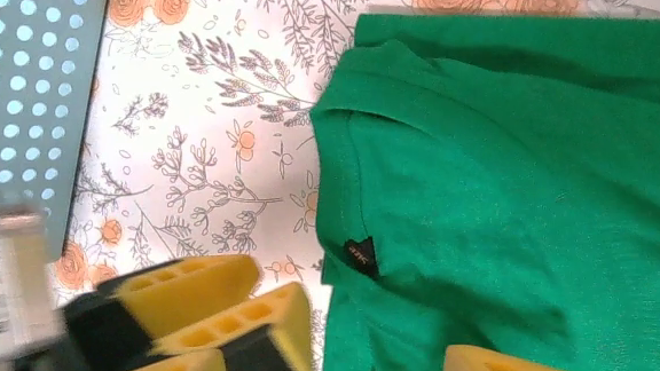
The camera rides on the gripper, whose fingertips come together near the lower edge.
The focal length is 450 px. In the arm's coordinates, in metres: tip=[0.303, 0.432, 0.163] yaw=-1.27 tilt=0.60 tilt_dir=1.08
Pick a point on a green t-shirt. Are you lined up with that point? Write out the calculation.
Green t-shirt: at (508, 155)
Spot straight below the gripper: (447, 269)
Offset right in the picture ~ 0.027 m
Offset up in the picture ~ 0.049 m
Picture right, in the arm's axes = (cos(yaw), sin(yaw)) = (cos(-1.27), sin(-1.27)) = (0.296, -0.955)
Picture up, in the arm's axes = (-sin(yaw), cos(yaw)) = (0.955, 0.296)
Move = offset right * picture right + offset up * picture up = 0.027 * (0.296, -0.955) + 0.049 * (0.955, 0.296) = (0.055, -0.011) m
Goal = tip + move = (0.303, 0.432) + (0.055, -0.011) = (0.358, 0.421) m
Distance to move = sqrt(0.055**2 + (-0.011)**2) = 0.056 m
Lined up (within 0.02 m)? 0.056 >= 0.02, so no
